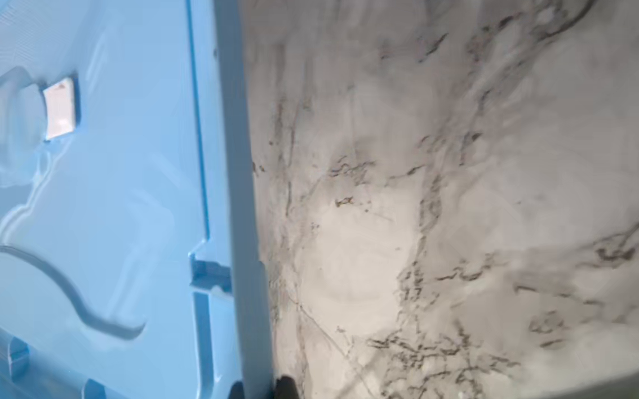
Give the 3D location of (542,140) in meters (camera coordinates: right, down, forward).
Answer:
(0.075, -0.020, 0.146)

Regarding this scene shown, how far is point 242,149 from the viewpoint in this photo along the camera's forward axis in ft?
0.274

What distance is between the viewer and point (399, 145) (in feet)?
0.649

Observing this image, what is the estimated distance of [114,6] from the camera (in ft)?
0.355

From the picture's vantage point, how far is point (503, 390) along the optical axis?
180 mm

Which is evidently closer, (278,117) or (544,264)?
(544,264)

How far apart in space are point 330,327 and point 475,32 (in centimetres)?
20.7

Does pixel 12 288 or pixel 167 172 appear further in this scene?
pixel 12 288

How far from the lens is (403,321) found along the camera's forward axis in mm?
223

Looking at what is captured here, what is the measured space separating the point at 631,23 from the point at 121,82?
14.9cm

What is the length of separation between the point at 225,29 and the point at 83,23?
78mm

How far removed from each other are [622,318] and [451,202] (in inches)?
2.58

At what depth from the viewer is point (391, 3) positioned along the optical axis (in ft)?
0.605

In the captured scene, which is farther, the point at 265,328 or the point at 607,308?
the point at 607,308

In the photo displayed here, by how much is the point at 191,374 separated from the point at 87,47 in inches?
4.24

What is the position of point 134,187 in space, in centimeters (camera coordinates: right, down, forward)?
(-6.0, -0.4, 11.3)

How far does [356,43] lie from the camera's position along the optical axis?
0.207 meters

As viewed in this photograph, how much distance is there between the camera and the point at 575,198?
14.2 centimetres

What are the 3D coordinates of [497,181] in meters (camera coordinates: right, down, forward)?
(0.067, -0.007, 0.162)

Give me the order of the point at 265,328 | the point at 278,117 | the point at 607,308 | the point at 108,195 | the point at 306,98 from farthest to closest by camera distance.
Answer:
the point at 278,117 > the point at 306,98 > the point at 607,308 > the point at 108,195 > the point at 265,328

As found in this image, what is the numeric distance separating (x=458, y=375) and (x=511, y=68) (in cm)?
13.3

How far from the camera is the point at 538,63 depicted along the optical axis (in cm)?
14.2

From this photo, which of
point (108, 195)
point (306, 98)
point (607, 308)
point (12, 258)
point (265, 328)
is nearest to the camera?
point (265, 328)
